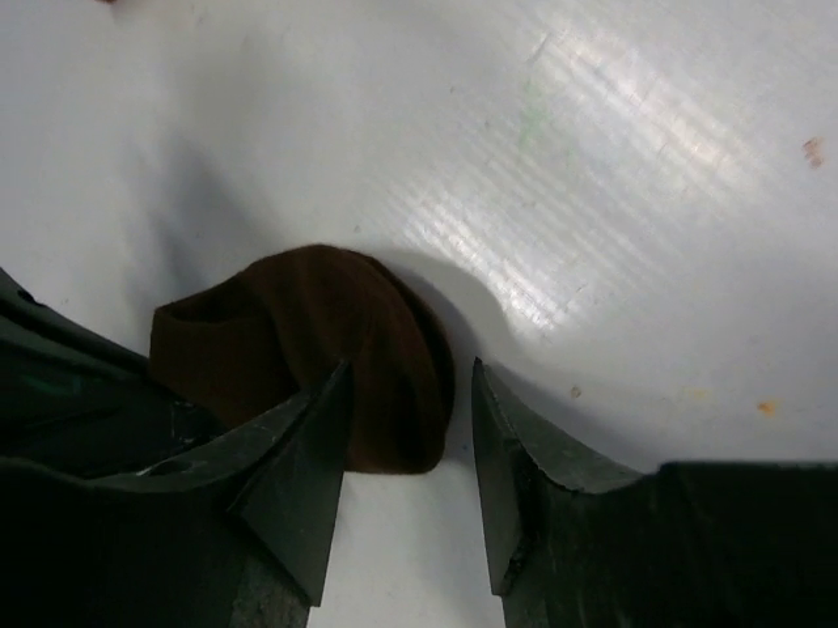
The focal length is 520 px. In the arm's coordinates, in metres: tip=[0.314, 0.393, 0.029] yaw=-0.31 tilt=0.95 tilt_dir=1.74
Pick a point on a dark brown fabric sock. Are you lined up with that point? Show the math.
Dark brown fabric sock: at (240, 346)
Where the gripper would land if lowered vertically: (413, 374)
Offset right in the image ≈ -0.062 m
Offset up in the image ≈ 0.005 m
Image right, in the arm's axes = (cos(yaw), sin(yaw)) = (cos(-0.31), sin(-0.31)) = (0.952, -0.305)
Image up, in the arm's axes = (-sin(yaw), cos(yaw)) = (0.305, 0.952)
Move = offset right × image right + offset up × image up = -0.062 × (0.952, -0.305) + 0.005 × (0.305, 0.952) = (-0.057, 0.024) m
New position = tip + move = (0.314, 0.393) + (-0.057, 0.024) = (0.257, 0.417) m
Length of the move = √((-0.057)² + 0.024²) = 0.062 m
Lined up (within 0.02 m)? 0.062 ≥ 0.02, so no
